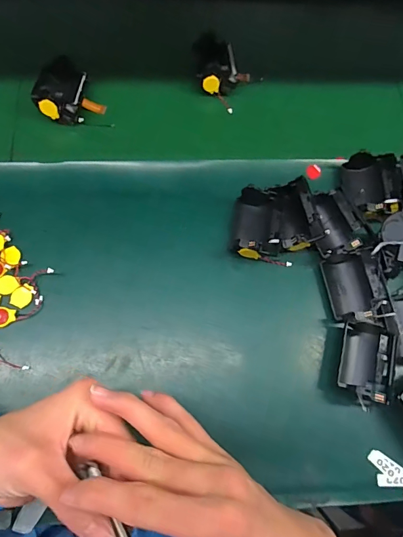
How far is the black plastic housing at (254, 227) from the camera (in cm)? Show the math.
Edges: (250, 185), (256, 259)
True size ≈ 8.0 cm
Apparent size = sqrt((256 - 250)^2 + (259 - 185)^2) = 74 px
Focal length ≈ 370 px
Depth = focal length * true size / apparent size = 370 * 8.0 / 74 = 40.0 cm
